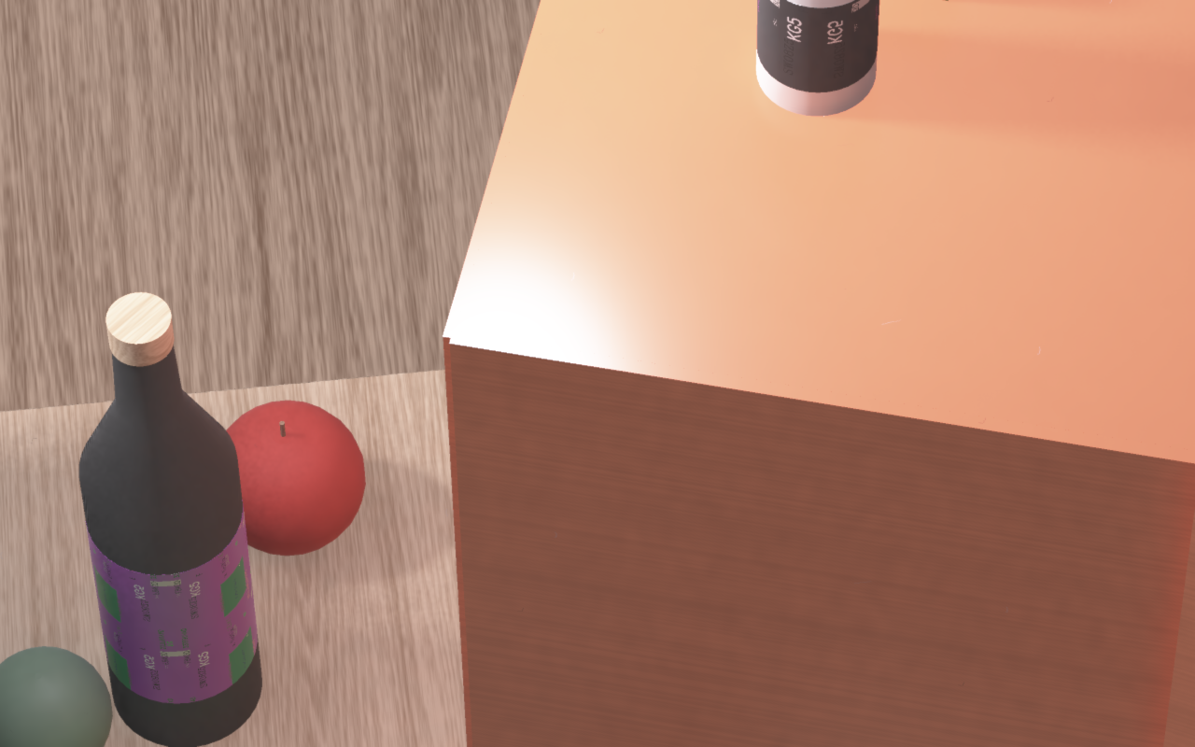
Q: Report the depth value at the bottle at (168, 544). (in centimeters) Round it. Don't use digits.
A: two hundred fifty centimetres
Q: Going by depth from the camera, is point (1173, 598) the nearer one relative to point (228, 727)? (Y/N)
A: Y
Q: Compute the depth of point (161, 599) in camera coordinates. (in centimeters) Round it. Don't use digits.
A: two hundred fifty-four centimetres
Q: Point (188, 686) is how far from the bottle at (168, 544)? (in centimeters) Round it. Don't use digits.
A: twelve centimetres
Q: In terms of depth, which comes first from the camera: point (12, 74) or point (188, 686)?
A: point (188, 686)
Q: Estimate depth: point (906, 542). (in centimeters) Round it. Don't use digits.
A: two hundred thirteen centimetres
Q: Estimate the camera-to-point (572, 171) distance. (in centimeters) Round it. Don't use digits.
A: two hundred fourteen centimetres
